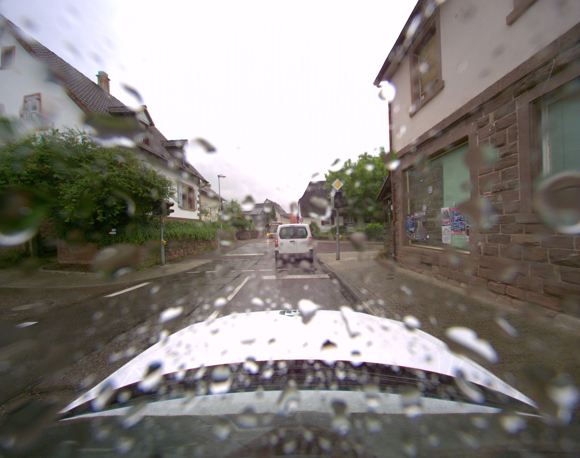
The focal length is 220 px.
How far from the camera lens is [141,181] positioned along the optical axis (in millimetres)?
8455

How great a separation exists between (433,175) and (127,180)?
10.2m

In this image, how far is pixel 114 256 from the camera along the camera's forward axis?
8.97 m

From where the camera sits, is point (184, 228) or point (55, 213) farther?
point (184, 228)

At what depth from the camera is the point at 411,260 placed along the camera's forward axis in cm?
650

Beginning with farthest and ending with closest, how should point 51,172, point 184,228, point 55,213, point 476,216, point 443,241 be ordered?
point 184,228 > point 51,172 > point 55,213 > point 443,241 > point 476,216

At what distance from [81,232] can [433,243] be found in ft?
41.7

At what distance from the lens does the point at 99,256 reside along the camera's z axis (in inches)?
351

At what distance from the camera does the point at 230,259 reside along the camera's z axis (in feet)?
40.0

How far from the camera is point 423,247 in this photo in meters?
6.13

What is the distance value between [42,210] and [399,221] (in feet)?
39.0

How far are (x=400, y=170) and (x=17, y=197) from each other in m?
12.0

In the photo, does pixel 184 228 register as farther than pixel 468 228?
Yes

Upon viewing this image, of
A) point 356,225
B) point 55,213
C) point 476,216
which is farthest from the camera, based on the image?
point 356,225

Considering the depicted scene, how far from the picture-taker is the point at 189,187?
721 inches

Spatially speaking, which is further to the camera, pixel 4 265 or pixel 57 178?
pixel 4 265

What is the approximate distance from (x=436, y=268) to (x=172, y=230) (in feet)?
39.6

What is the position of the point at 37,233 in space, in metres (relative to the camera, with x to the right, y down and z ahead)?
(-10.55, 0.23, 8.93)

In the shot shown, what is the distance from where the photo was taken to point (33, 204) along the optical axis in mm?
6748

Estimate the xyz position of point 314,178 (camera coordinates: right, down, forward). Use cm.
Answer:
(96, -233, 1030)

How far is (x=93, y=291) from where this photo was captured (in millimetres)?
8743

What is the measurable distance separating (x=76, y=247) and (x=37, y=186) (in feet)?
9.69

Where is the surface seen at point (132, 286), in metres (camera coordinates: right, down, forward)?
(-6.64, 2.38, 8.90)
